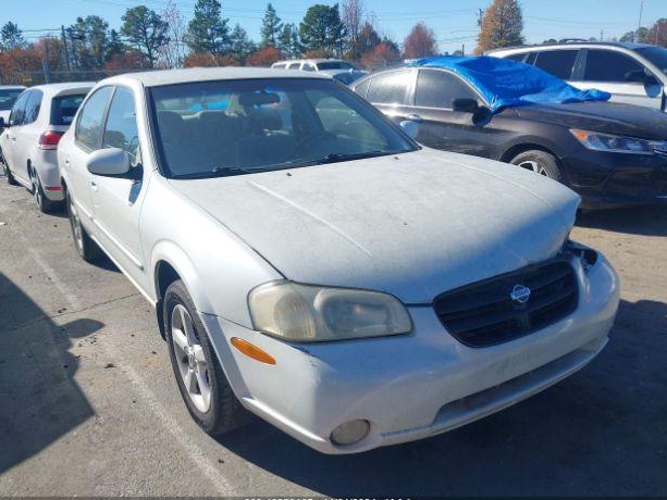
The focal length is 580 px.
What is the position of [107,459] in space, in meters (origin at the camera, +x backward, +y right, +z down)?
(-2.72, -1.06, 0.98)

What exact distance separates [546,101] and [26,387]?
18.7ft

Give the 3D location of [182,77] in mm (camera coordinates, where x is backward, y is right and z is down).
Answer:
(-3749, -980, -1118)

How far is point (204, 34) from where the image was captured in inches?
2208

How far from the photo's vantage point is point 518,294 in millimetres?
2320

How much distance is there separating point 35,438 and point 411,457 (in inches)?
74.1

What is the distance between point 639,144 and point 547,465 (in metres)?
3.90

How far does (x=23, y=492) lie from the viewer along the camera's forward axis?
255 centimetres

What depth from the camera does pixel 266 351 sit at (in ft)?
7.05

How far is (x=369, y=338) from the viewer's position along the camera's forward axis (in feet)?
6.86

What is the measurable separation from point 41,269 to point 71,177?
42.3 inches

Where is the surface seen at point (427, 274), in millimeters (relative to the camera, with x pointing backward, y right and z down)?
(-2202, 358, 94)

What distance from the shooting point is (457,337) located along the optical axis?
2.16 metres

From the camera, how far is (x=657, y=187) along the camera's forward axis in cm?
532

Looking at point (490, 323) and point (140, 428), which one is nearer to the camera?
point (490, 323)

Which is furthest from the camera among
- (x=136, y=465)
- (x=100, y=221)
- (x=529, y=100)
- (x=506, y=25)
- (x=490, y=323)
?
(x=506, y=25)

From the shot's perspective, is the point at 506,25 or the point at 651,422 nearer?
the point at 651,422

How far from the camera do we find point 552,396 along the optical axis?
2981 millimetres

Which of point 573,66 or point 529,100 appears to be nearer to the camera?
point 529,100

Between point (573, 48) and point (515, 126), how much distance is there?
3.47m

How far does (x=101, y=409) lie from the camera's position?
3.12 m

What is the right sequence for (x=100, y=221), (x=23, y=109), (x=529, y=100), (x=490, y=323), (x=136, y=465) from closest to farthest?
(x=490, y=323) → (x=136, y=465) → (x=100, y=221) → (x=529, y=100) → (x=23, y=109)

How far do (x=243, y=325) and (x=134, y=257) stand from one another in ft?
4.91
